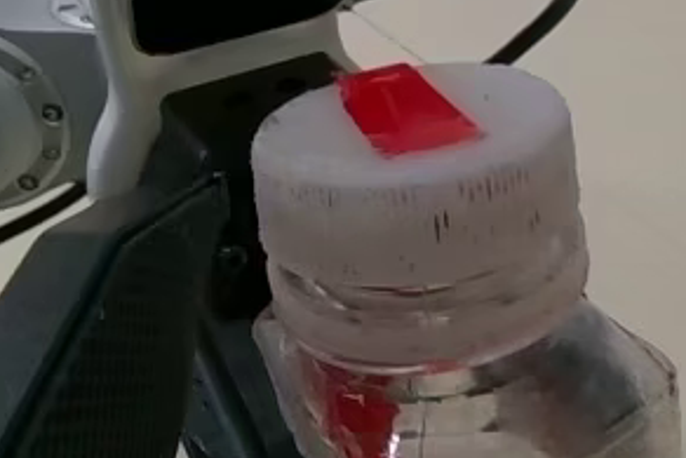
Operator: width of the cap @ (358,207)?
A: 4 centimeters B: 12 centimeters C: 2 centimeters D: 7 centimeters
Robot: A
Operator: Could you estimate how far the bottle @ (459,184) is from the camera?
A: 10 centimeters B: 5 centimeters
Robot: A
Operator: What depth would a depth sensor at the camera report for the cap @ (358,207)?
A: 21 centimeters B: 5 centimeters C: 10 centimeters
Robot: C
